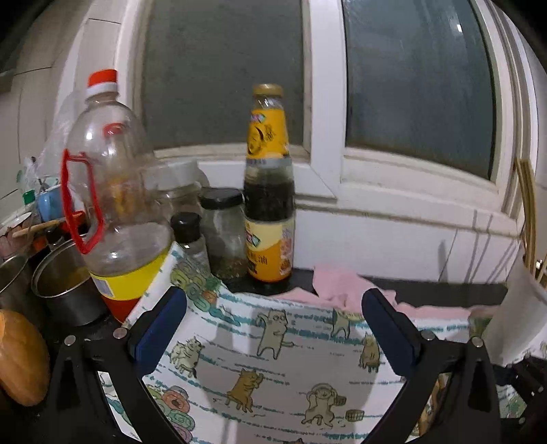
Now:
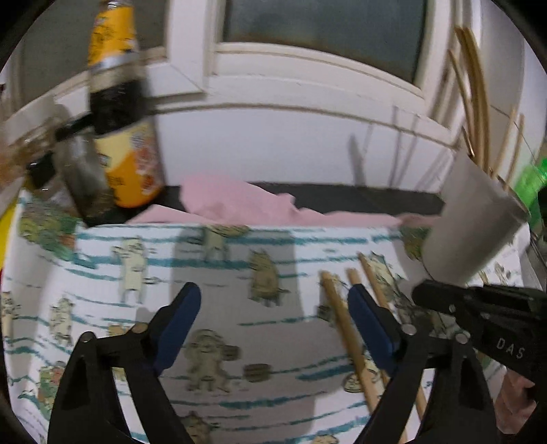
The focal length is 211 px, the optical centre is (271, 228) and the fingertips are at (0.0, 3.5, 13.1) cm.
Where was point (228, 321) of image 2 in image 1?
[342, 379]
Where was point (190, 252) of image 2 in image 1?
[323, 328]
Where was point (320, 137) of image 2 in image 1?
[419, 242]
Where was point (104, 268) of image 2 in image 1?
[245, 327]
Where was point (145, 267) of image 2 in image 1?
[285, 333]
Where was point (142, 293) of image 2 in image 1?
[278, 352]
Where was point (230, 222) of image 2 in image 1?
[352, 310]
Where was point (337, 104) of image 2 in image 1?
[433, 214]
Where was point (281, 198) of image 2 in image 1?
[388, 294]
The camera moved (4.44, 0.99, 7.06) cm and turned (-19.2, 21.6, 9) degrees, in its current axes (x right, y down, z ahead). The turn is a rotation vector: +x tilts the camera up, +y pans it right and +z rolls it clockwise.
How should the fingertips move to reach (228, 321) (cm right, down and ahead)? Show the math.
Same point in image 1: (342, 379)
Lens distortion: too large to triangulate
Depth ~ 13.3 cm
Right of the camera ~ -3.0 cm
Down from the camera ~ 6.4 cm
From the fingertips = (right, down, depth) - fingertips = (-3.0, 6.4, 13.3) - (0.0, 3.5, 13.1) = (-3.0, 2.9, 0.2) cm
Is that point where the fingertips would close? no
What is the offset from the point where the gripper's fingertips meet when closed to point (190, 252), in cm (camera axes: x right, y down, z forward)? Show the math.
Same point in image 1: (323, 328)
Lens distortion: too large to triangulate
Depth ~ 15.3 cm
Right of the camera ~ -6.2 cm
Down from the camera ~ 1.9 cm
From the fingertips = (right, down, depth) - fingertips = (-6.2, 1.9, 15.3) - (0.0, 3.5, 13.1) = (-6.2, -1.6, 2.2) cm
Is that point where the fingertips would close? no
